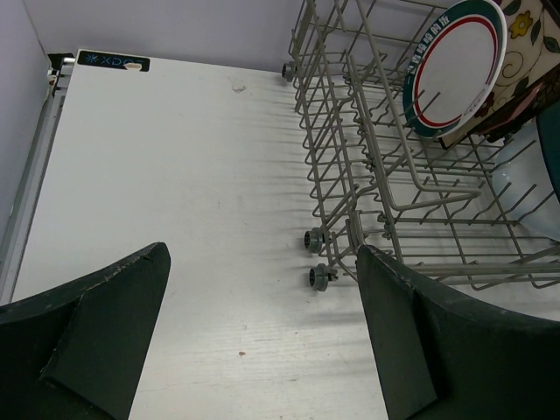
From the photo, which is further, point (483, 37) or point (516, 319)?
point (483, 37)

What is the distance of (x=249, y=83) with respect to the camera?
0.615 meters

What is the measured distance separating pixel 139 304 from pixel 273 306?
329mm

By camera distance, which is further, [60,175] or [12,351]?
[60,175]

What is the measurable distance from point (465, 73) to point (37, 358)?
0.588m

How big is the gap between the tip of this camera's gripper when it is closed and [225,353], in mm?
289

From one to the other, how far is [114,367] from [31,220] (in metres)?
0.413

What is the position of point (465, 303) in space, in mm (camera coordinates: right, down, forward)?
(46, 22, 83)

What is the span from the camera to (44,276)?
0.392 meters

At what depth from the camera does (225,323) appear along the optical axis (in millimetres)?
411

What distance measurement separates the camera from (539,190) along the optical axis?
0.517 m

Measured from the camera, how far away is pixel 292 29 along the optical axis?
579mm

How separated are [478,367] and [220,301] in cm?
38.4

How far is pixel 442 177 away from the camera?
0.600 metres

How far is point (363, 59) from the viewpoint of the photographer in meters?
0.649

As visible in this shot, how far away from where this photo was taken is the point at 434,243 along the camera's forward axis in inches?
20.82

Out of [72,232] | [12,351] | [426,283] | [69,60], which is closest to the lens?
[12,351]

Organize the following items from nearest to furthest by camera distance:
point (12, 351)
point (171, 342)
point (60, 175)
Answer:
point (12, 351) → point (171, 342) → point (60, 175)

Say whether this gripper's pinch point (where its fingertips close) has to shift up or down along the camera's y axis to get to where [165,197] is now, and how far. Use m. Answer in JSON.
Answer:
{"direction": "up", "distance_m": 0.039}

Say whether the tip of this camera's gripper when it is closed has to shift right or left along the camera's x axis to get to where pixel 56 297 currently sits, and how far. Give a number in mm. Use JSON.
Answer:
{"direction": "left", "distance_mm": 50}

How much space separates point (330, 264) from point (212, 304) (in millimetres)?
151

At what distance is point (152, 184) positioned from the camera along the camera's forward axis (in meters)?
0.479

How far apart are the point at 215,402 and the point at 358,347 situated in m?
0.184

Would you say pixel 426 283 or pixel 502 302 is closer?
pixel 426 283

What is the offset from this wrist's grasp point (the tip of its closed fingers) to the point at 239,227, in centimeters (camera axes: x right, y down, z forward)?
(-4.2, 0.2, 32.7)

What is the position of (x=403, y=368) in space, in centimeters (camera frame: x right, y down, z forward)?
(3.6, 4.3, 9.5)

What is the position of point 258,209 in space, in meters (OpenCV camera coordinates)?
(-0.021, -0.005, 0.496)
